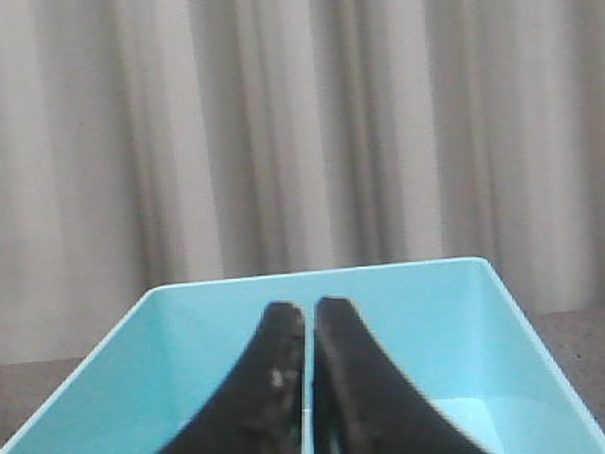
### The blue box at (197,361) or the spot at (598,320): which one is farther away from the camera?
The spot at (598,320)

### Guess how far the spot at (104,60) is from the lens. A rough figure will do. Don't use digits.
Twenty-seven inches

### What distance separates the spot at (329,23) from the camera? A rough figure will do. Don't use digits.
Twenty-seven inches

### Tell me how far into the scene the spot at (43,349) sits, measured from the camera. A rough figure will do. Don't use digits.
Twenty-nine inches

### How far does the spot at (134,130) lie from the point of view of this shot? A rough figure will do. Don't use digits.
Twenty-eight inches

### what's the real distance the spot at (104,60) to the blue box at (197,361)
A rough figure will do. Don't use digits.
Twelve inches

